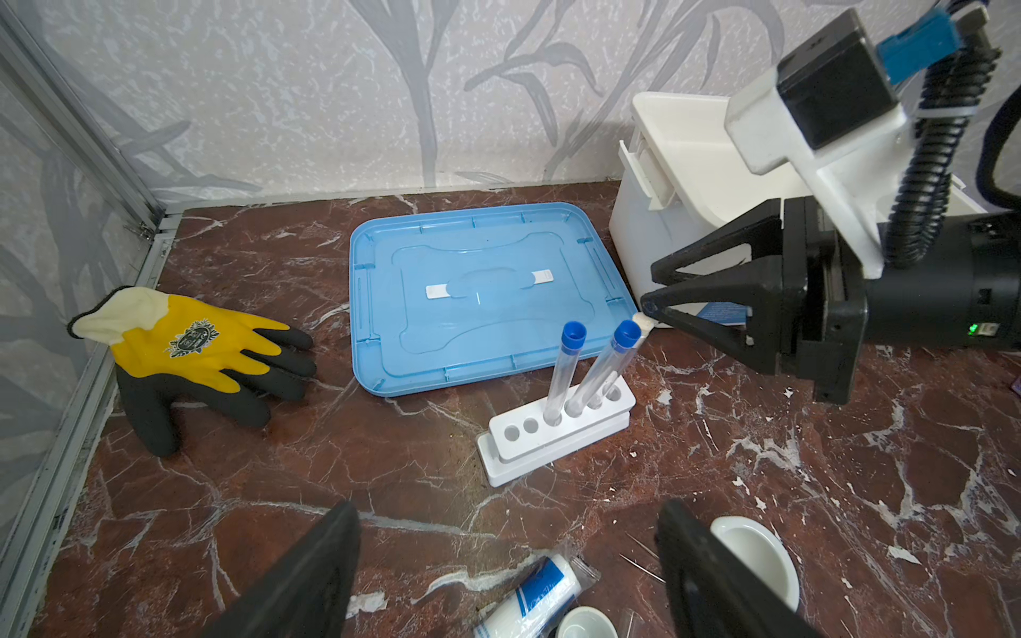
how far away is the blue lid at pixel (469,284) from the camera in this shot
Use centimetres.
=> 45.6
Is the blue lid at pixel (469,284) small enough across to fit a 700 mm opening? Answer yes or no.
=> Yes
